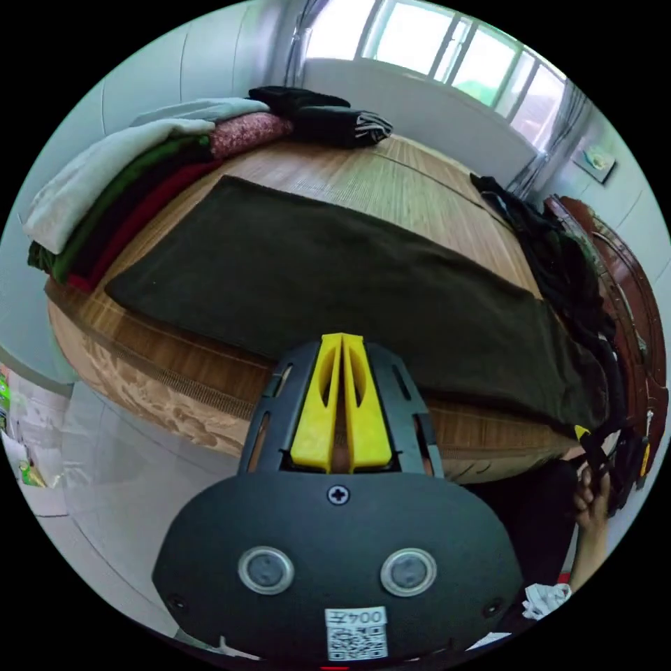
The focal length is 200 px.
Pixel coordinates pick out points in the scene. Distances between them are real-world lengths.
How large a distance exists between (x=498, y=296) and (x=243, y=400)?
1.388ft

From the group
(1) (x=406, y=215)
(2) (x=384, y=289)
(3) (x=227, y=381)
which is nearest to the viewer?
(3) (x=227, y=381)

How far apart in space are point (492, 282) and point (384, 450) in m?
0.392

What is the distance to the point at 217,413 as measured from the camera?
160 millimetres

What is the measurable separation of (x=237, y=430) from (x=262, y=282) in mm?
156

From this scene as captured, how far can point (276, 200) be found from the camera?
0.261 meters

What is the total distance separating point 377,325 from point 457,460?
18.7cm

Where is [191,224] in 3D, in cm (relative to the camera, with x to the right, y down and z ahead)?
(-21.8, -17.5, 21.1)

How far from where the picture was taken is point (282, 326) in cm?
19.1

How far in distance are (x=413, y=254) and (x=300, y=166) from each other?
1.214 feet

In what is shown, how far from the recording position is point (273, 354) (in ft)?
0.594

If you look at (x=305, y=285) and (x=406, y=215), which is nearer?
(x=305, y=285)

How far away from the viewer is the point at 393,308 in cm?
22.4

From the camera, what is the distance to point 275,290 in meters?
0.204

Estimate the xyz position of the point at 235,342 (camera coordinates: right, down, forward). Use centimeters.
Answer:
(-10.0, 0.0, 17.7)

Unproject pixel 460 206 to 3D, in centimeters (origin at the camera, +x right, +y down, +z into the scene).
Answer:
(39.1, -43.3, 46.7)

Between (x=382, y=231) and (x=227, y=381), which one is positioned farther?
(x=382, y=231)

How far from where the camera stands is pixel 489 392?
0.210m

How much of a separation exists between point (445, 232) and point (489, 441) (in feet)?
1.333

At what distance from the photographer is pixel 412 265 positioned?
0.257 meters

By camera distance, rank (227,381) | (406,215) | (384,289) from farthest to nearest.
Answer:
(406,215)
(384,289)
(227,381)

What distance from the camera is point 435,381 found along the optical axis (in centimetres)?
20.2

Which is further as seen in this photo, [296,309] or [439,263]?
[439,263]
